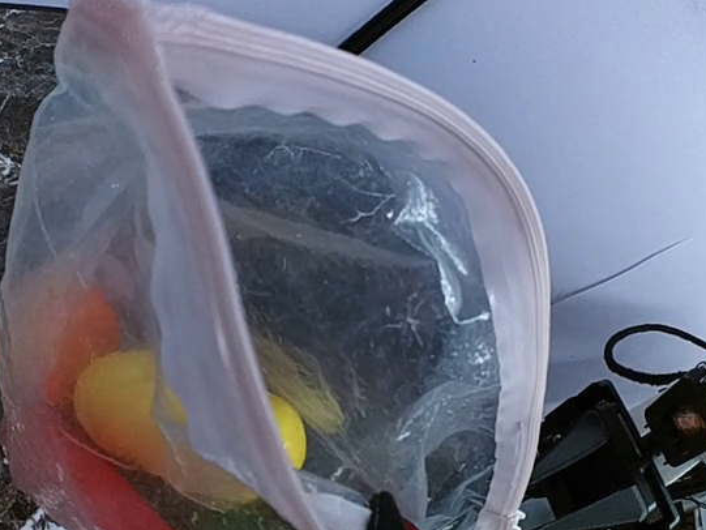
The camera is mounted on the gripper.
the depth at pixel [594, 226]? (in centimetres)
64.3 centimetres
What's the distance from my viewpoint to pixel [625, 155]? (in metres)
0.596 metres
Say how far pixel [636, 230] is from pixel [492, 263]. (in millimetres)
643 millimetres
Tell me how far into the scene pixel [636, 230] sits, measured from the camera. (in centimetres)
60.5 centimetres
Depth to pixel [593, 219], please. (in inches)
25.3 inches
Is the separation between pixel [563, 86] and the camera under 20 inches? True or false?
False
